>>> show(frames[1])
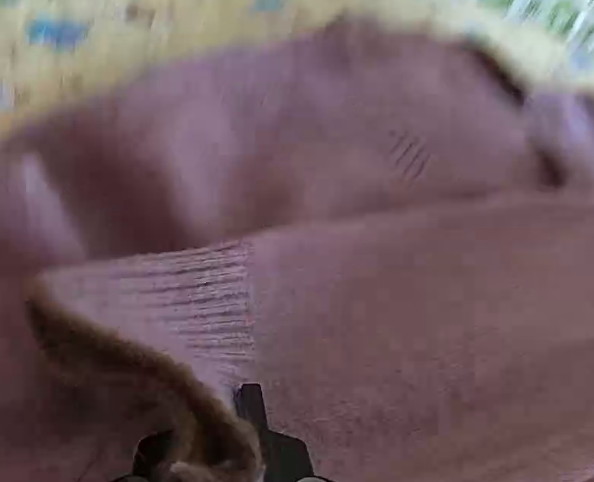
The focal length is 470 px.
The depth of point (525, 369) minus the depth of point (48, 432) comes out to five centimetres.
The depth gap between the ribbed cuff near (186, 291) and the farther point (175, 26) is nine centimetres.
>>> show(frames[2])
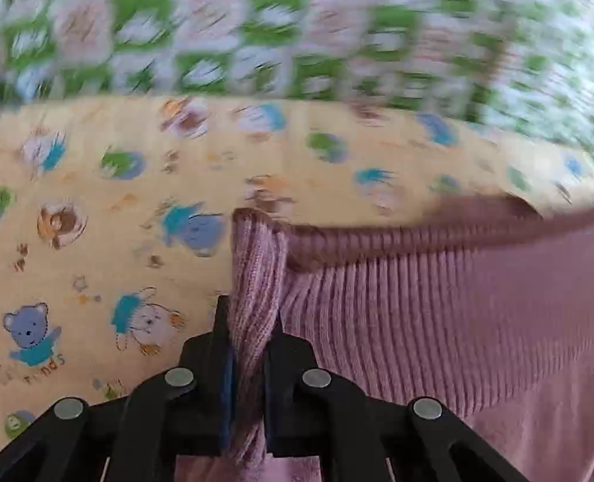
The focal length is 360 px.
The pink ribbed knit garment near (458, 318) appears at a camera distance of fourteen centimetres.
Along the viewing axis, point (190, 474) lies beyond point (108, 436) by four centimetres.
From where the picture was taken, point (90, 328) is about fifteen centimetres away.
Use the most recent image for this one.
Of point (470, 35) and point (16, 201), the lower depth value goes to point (16, 201).
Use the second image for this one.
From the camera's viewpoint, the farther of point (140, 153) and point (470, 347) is point (140, 153).
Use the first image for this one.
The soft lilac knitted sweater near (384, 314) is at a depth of fifteen centimetres.
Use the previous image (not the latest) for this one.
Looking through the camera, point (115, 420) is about eleven centimetres away.
